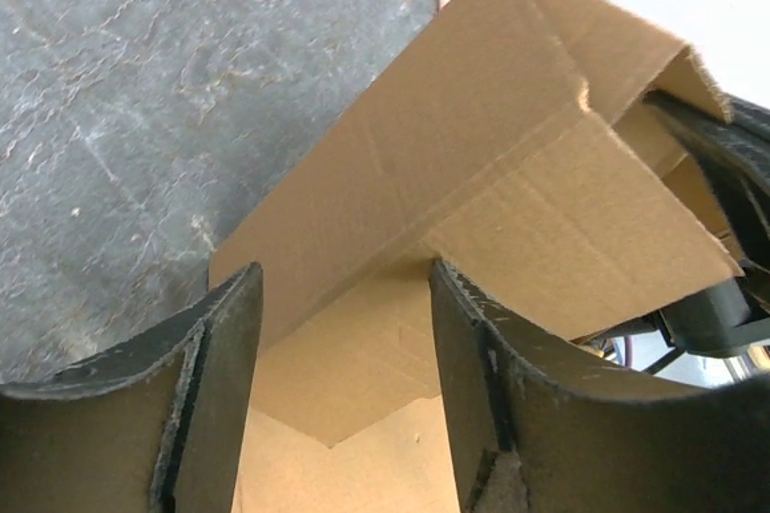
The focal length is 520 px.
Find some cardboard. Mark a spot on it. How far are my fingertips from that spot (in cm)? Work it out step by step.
Where the fingertips would meet: at (346, 275), depth ~ 14.9 cm
Cardboard: at (506, 152), depth ~ 12.7 cm
Forward = object depth - fingertip depth = 12.7 - 14.9 = -2.2 cm
Right of the fingertips ~ 3.9 cm
Down from the fingertips ~ -3.3 cm
Distance = sqrt(forward**2 + right**2 + down**2) = sqrt((-2.2)**2 + 3.9**2 + (-3.3)**2) = 5.6 cm
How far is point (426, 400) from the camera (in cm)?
31.8
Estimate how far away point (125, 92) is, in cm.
24.6
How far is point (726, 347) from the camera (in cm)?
36.6
